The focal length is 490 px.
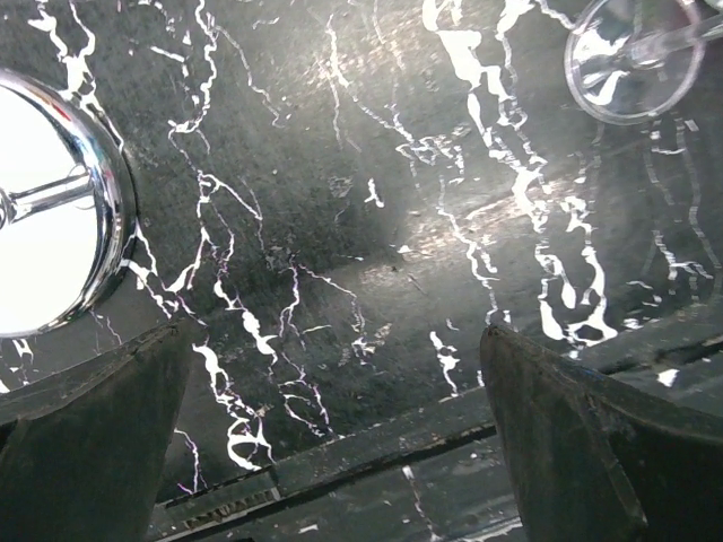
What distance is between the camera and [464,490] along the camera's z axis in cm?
31.8

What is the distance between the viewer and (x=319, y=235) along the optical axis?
10.66 inches

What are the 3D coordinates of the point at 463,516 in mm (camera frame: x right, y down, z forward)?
(67, 162, 322)

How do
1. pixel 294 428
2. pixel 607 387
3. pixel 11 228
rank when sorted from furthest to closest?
pixel 294 428, pixel 11 228, pixel 607 387

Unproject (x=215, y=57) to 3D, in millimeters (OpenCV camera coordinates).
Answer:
(-75, -109, 246)

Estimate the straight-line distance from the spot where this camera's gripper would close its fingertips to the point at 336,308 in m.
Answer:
0.132

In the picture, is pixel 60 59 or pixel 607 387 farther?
pixel 60 59

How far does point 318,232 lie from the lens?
270 mm

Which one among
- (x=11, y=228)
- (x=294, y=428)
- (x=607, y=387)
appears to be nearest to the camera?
(x=607, y=387)

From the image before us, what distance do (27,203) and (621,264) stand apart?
1.057ft

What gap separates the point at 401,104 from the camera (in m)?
0.256

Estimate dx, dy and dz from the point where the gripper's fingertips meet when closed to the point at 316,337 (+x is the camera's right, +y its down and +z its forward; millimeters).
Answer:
(-18, 19, 136)

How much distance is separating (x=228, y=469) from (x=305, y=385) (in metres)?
0.077

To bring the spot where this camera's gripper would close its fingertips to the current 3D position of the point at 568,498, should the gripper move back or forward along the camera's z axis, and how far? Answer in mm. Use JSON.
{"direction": "back", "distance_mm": 55}

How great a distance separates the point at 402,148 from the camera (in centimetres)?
26.1

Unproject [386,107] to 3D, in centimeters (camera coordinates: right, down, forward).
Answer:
(1.3, -8.5, 25.6)

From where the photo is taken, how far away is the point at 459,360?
29.3 centimetres

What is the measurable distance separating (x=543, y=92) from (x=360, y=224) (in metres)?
0.118

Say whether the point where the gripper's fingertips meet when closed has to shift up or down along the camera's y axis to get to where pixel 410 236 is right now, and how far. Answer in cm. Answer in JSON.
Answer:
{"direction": "up", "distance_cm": 3.8}

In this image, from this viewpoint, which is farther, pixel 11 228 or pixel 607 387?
pixel 11 228

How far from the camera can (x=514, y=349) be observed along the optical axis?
0.404 ft

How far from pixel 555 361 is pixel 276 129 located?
19.4cm

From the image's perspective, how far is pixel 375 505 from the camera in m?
0.317

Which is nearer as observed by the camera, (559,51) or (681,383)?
(559,51)

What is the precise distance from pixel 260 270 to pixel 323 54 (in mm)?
119

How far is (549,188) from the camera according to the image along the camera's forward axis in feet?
0.888

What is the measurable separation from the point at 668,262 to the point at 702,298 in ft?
0.108
